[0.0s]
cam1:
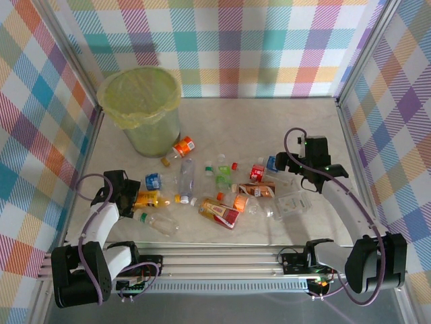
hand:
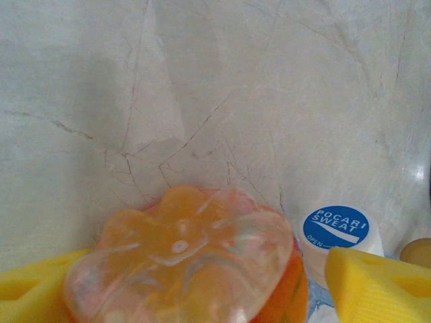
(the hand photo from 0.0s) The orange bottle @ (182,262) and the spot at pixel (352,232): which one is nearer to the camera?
The orange bottle @ (182,262).
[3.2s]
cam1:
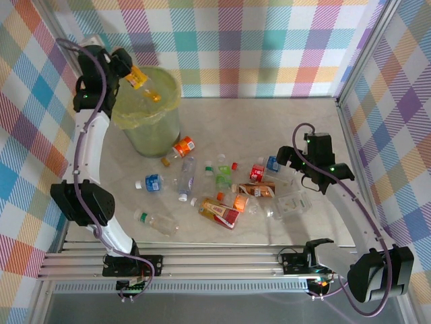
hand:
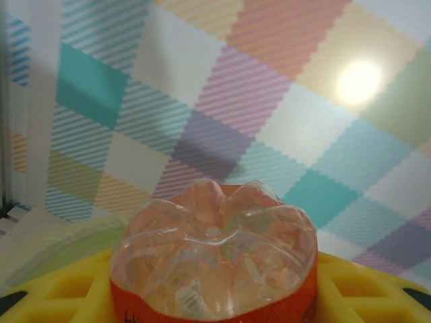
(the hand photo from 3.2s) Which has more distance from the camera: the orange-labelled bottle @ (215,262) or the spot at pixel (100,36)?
The spot at pixel (100,36).
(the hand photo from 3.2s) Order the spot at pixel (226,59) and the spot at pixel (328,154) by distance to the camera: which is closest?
The spot at pixel (226,59).
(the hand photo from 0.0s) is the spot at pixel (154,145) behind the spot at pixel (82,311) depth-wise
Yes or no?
Yes.
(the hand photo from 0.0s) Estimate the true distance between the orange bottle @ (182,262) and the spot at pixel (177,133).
4.7 centimeters.
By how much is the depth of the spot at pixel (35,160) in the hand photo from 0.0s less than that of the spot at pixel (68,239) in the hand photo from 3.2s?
12.8 centimeters.
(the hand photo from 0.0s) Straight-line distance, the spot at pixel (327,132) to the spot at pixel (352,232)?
5.6 centimeters.
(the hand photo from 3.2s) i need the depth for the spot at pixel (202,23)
27.5 centimeters.
